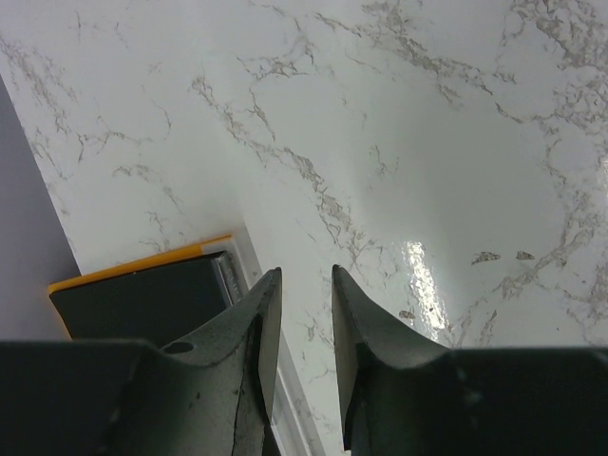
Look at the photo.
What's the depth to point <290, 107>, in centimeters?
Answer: I'd say 24.2 cm.
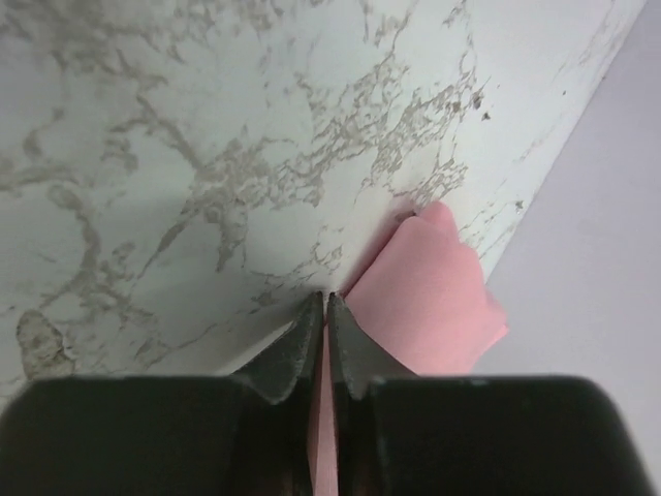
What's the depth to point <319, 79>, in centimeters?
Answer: I'd say 9.6 cm.
